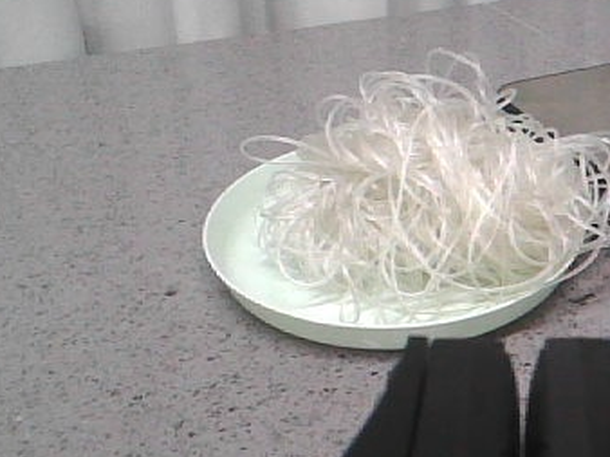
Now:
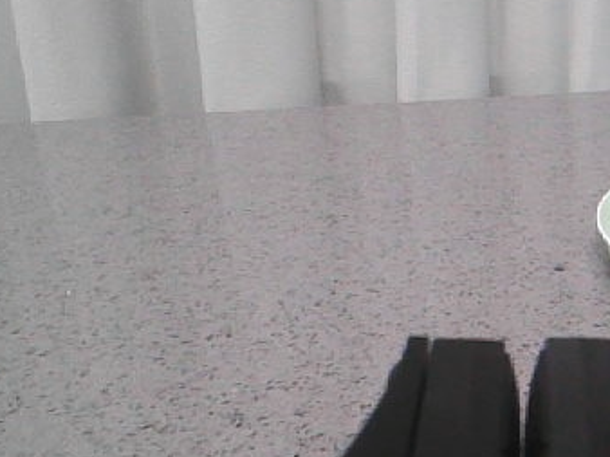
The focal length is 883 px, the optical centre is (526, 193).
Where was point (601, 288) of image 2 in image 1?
[215, 310]
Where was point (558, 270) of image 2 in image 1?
[169, 294]
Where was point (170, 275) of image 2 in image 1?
out of view
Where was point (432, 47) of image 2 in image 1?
[4, 7]
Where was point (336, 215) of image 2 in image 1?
out of view
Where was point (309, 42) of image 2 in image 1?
out of view
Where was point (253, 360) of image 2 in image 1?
out of view
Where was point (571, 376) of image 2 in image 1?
on the gripper
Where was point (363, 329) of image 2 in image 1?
out of view
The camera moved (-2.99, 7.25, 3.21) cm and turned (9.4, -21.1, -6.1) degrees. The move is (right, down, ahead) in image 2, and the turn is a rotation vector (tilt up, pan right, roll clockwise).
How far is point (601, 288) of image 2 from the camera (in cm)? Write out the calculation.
Match in image 1: (215, 310)
Lens distortion: small
Corrected for the turn = (215, 310) rotated by (-9.4, 21.1, 6.1) degrees = (530, 435)
Disparity in y = 435 − 288 = 147 px
Pixels from centre = 435 − 193 = 242 px
Depth = (focal length × move down − pixels from centre × move ahead) ÷ disparity = (883 × 7.25 − 242 × 3.21) ÷ 147 = (6401.75 − 776.82) ÷ 147 = 5624.93 ÷ 147 = 38.3 cm
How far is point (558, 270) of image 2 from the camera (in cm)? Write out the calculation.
Match in image 1: (169, 294)
Lens distortion: small
Corrected for the turn = (169, 294) rotated by (-9.4, 21.1, 6.1) degrees = (491, 412)
Disparity in y = 412 − 270 = 142 px
Pixels from centre = 412 − 193 = 219 px
Depth = (focal length × move down − pixels from centre × move ahead) ÷ disparity = (883 × 7.25 − 219 × 3.21) ÷ 142 = (6401.75 − 702.99) ÷ 142 = 5698.76 ÷ 142 = 40.1 cm
